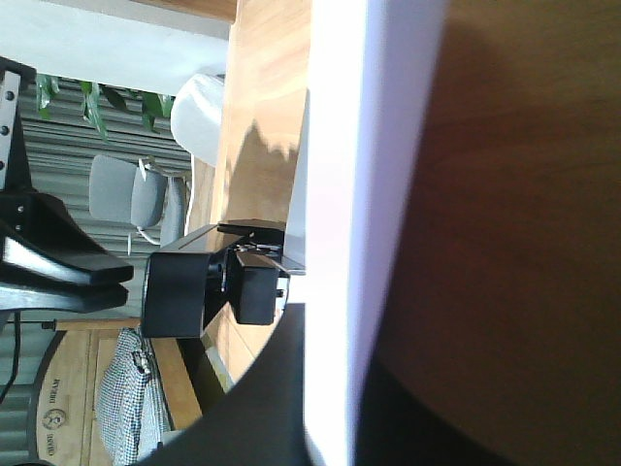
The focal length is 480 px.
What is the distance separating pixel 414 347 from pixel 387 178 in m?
0.114

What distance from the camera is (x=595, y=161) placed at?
12.0cm

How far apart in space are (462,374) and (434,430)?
0.096 metres

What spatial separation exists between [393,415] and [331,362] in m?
0.019

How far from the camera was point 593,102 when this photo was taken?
0.121 meters

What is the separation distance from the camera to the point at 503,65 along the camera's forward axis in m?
0.148

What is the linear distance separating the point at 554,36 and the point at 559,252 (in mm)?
58

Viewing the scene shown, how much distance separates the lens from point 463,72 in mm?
164

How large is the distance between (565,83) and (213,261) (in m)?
0.131

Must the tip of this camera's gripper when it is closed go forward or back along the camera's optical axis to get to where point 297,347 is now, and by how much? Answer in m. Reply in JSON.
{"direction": "back", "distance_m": 0.027}

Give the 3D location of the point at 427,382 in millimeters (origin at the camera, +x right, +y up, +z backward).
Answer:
(41, -59, -172)

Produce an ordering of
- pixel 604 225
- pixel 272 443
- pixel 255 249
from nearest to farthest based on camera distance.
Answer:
pixel 272 443 < pixel 604 225 < pixel 255 249

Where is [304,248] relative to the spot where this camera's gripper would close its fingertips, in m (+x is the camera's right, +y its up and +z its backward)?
(-0.004, 0.013, -0.143)

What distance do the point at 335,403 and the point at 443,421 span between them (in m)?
0.018

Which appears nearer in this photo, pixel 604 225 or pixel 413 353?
pixel 604 225

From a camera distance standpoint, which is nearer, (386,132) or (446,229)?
(386,132)

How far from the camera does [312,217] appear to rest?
7.0 centimetres

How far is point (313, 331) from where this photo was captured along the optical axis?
0.297ft

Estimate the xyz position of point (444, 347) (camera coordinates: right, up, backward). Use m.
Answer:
(0.045, -0.045, -0.165)

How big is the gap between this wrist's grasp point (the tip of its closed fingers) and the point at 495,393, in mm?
63

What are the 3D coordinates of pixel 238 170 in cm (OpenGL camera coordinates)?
(-6.2, 3.9, -41.5)

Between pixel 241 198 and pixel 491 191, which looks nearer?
pixel 491 191

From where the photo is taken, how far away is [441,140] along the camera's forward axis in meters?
0.172

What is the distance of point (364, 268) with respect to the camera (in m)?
0.069

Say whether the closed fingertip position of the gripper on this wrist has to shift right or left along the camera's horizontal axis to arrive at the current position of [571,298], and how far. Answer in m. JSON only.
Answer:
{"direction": "right", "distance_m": 0.066}

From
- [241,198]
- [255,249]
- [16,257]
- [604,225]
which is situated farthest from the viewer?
[241,198]

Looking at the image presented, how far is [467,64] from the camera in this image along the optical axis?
162 mm
